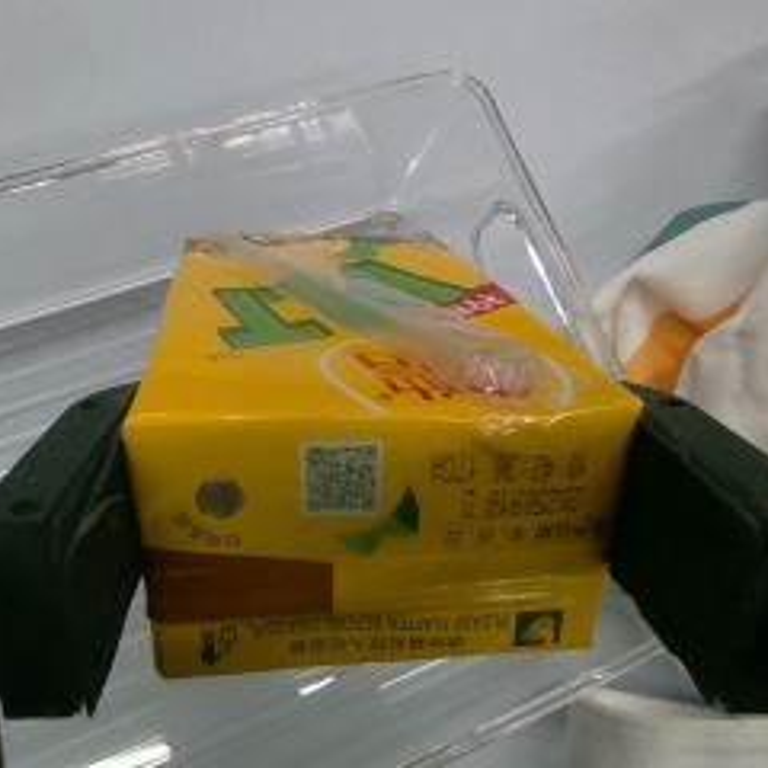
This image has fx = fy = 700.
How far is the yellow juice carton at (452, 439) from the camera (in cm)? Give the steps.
Actual size ≈ 6.0 cm
Edge pixels: (130, 463), (631, 426)
Size in the image = √((631 − 130)² + (463 − 426)²) = 502 px
Depth = focal length × actual size / size in the image = 700 × 6.0 / 502 = 8.4 cm
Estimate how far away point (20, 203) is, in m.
0.24
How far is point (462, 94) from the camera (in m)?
0.28
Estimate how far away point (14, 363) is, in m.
0.23
